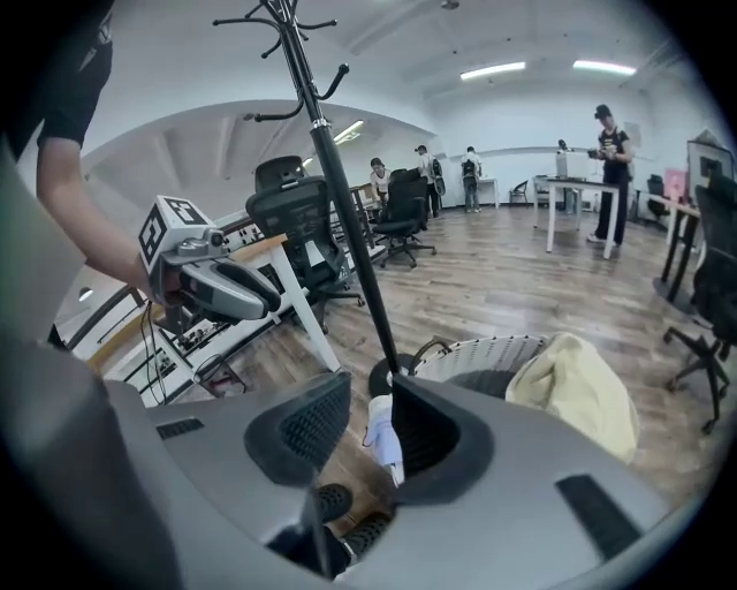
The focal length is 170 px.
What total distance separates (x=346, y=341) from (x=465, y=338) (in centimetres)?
73.6

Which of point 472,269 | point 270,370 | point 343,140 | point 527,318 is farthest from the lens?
point 343,140

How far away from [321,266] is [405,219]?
4.683ft

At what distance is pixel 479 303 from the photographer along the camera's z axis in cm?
107.4

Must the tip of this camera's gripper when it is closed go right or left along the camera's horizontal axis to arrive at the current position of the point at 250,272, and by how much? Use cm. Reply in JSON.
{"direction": "left", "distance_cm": 15.5}

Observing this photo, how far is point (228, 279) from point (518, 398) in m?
0.562

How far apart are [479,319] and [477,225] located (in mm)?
2470

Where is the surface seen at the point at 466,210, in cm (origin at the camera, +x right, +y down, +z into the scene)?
(237.7, -205.0, 374.3)

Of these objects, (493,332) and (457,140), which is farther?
(457,140)

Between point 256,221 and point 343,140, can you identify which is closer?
point 256,221

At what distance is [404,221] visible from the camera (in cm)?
179.6

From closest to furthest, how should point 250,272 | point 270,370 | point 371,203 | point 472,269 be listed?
point 250,272 < point 270,370 < point 472,269 < point 371,203

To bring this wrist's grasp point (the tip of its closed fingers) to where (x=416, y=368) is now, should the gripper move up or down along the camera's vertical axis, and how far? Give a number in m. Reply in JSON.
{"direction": "down", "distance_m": 0.116}

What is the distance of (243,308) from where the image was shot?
0.488ft

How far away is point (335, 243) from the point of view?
121.4 centimetres

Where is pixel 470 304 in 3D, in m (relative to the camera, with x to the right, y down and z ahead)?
(0.679, 0.080, 1.090)

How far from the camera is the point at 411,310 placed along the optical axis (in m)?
1.219

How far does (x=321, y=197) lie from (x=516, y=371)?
1266 mm

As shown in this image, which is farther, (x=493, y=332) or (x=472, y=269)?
(x=472, y=269)

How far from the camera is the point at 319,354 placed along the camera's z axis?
1.075 m

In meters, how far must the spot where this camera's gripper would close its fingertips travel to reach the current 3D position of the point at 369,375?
0.835

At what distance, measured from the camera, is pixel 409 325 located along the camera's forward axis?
3.609 feet

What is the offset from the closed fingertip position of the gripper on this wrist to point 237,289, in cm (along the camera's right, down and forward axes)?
(-12.8, -5.6, 4.4)

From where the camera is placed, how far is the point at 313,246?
1063mm

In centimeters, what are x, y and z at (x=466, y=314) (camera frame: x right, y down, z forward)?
(61.9, 13.5, 103.2)

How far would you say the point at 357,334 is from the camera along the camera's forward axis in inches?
45.34

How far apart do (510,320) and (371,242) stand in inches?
79.28
